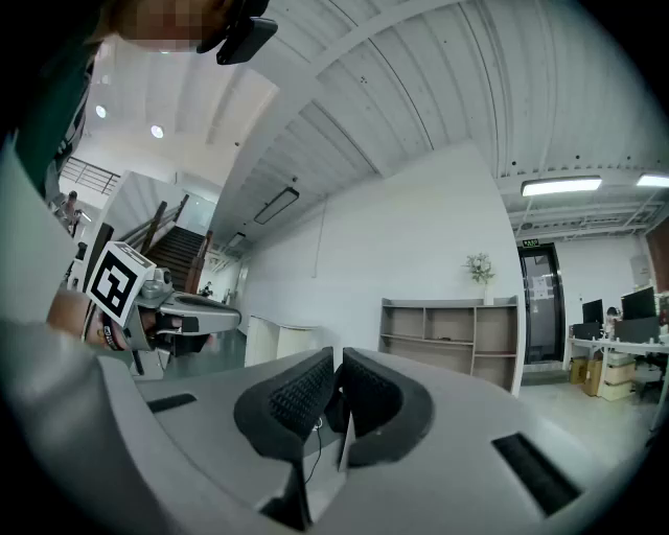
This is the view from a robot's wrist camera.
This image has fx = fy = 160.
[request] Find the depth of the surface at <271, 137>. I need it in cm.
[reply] Roughly 137.8 centimetres.
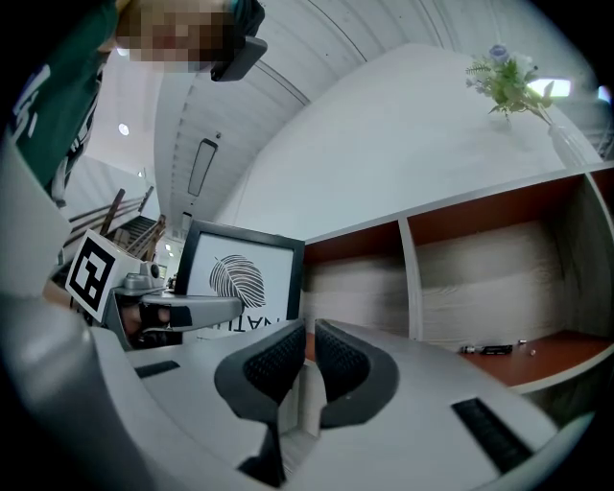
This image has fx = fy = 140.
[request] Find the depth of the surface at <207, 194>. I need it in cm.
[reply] Roughly 250.9 centimetres.
